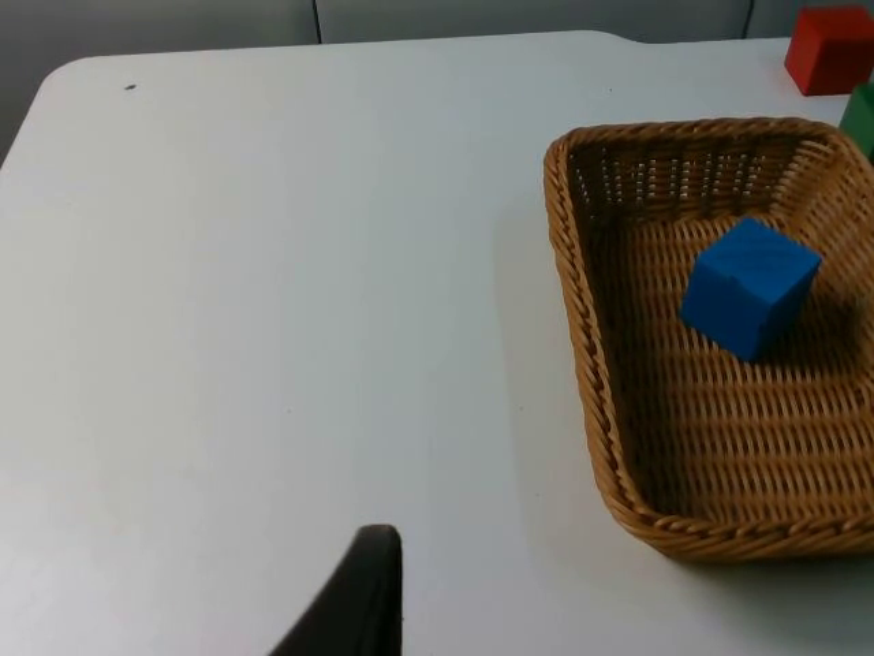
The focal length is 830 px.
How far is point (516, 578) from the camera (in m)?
0.42
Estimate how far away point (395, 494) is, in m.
0.45
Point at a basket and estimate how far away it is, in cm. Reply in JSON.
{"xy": [729, 461], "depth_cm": 44.9}
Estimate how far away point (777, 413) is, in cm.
46.9
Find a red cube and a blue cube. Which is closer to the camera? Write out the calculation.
Red cube: at (829, 58), depth ~ 65.4 cm
Blue cube: at (751, 280), depth ~ 46.0 cm
Comparison: 46.0 < 65.4
Closer to the camera: blue cube
